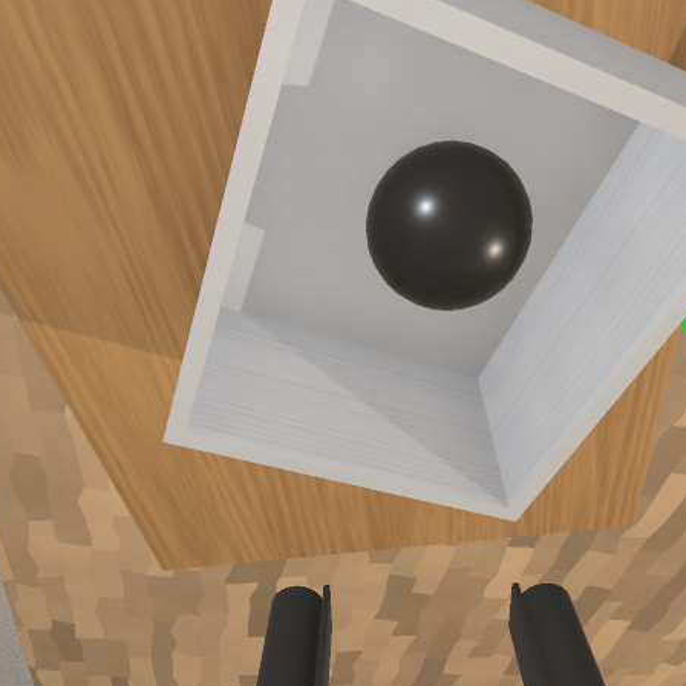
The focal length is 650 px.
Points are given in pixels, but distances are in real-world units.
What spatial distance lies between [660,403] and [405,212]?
0.705 feet

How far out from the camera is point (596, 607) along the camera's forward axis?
483 mm

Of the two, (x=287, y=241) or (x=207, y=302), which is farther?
(x=287, y=241)

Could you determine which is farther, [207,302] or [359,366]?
[359,366]

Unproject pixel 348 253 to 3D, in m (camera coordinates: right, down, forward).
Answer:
(0.002, -0.040, 0.295)

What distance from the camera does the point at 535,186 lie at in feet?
0.903

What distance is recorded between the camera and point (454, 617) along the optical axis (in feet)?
1.611

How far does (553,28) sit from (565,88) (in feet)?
0.141

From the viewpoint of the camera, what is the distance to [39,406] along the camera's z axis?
35.7 cm

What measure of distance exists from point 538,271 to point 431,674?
404mm

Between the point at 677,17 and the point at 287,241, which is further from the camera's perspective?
the point at 287,241

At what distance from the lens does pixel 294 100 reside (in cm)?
25.5

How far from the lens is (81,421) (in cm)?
36.3

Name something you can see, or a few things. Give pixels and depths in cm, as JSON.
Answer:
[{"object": "ball", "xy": [449, 225], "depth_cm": 22.1}, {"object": "bin", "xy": [507, 359], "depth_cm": 31.3}]

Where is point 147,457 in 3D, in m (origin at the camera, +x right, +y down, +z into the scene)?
(-0.113, 0.066, 0.380)

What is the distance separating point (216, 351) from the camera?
11.29 inches

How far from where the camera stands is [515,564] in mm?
448

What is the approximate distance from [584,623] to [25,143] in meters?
0.493
